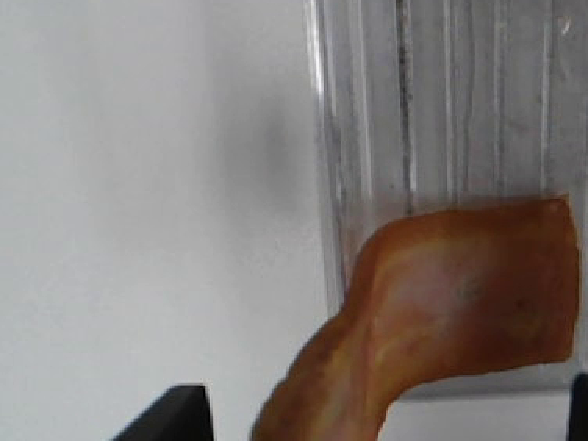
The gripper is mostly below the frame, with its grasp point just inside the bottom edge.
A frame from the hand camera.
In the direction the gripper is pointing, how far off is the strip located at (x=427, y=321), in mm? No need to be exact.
~64 mm

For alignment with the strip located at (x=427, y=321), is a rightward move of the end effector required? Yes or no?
yes

